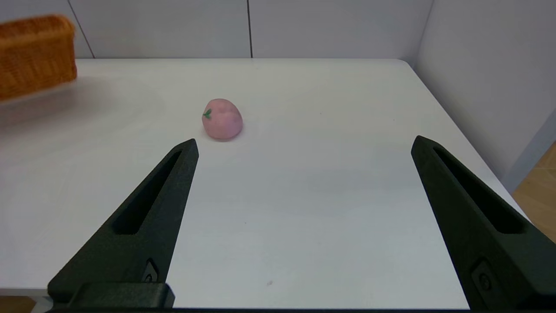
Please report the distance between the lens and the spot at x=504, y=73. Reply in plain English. 15 inches.
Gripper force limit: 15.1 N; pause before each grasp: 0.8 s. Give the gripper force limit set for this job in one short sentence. The gripper force limit is 15.1 N.
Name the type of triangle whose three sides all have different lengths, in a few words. A scalene triangle
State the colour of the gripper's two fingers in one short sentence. The gripper's fingers are black.
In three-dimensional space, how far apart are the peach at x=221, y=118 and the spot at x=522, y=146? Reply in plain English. About 16 inches.
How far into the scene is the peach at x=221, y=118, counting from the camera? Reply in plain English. 16 inches.
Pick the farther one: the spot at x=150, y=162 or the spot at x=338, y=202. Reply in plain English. Probably the spot at x=150, y=162.
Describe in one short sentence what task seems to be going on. The gripper seems to be approaching a small rounded object, perhaps to pick it up and put it in the basket.
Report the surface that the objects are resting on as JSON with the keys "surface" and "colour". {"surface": "table", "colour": "white"}
